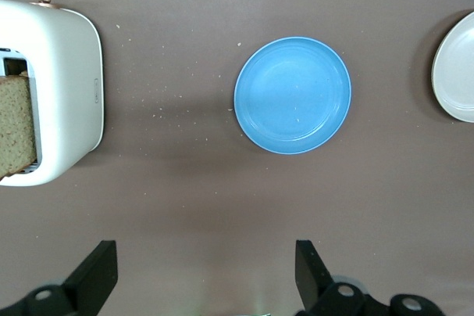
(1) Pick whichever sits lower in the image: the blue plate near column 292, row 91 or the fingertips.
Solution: The fingertips
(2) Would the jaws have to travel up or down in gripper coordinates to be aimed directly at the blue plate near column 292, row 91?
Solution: Up
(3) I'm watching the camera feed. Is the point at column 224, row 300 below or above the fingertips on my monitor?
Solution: Below
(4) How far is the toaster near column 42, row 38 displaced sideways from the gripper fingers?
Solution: Left by 19.6 centimetres
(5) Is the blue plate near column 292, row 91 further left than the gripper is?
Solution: Nope
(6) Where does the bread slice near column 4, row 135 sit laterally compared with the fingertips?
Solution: Left by 23.3 centimetres
